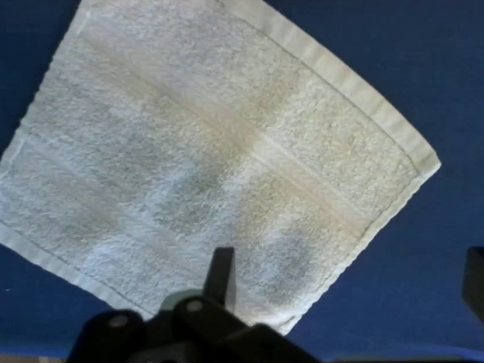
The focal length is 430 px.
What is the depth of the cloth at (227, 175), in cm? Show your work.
True size ≈ 23.6 cm
Endpoints: (46, 74), (361, 250)
Size in the image = √((361 − 46)² + (250 − 74)²) = 361 px
Depth = focal length × true size / size in the image = 430 × 23.6 / 361 = 28.1 cm
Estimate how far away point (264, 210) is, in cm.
29.3
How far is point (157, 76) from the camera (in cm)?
26.6
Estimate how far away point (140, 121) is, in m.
0.274
